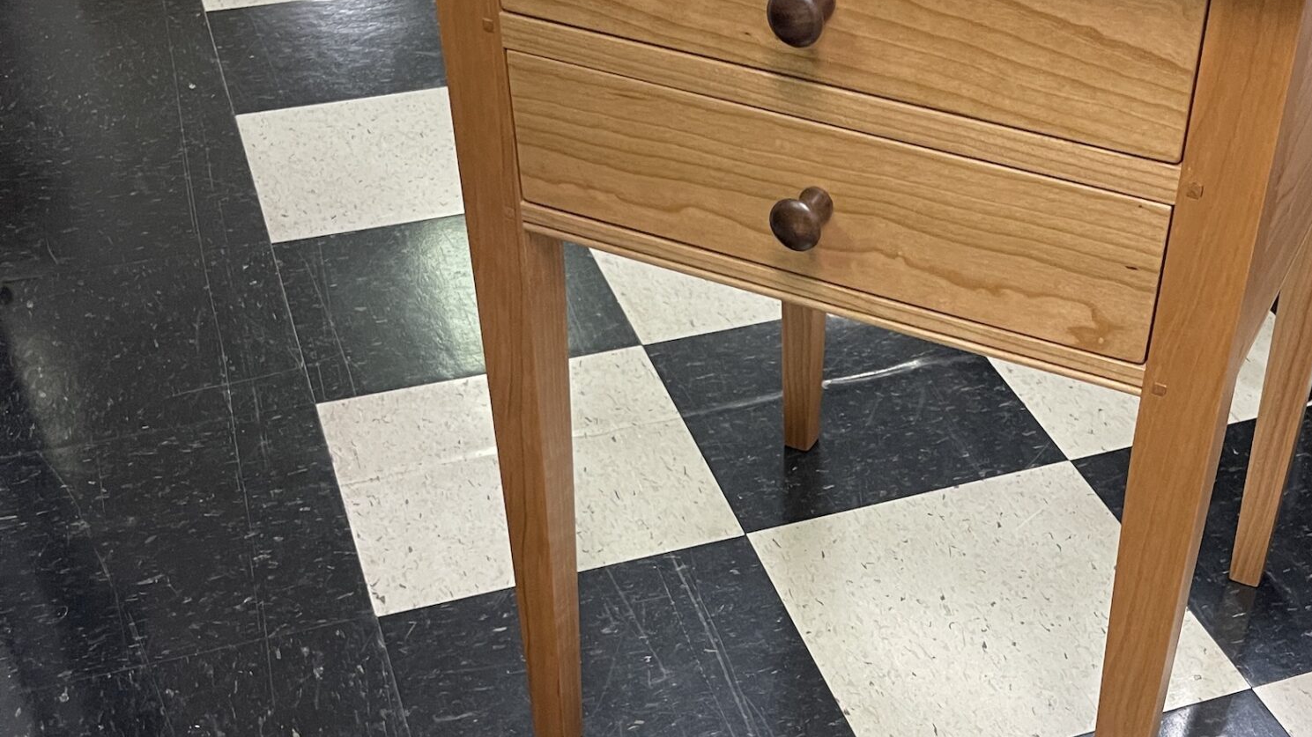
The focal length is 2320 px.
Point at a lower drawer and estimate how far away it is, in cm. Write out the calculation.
Position in the image: (869, 220)
Opposite edges: (517, 121), (1153, 292)
Apparent size = sqrt((1153 - 517)**2 + (292 - 121)**2) = 659 px
Actual size ~ 32.9 cm
Depth = focal length * actual size / apparent size = 2320 * 32.9 / 659 = 115.8 cm
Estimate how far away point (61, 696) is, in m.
1.565
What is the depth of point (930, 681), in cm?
161.1
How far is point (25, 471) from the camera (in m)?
1.763
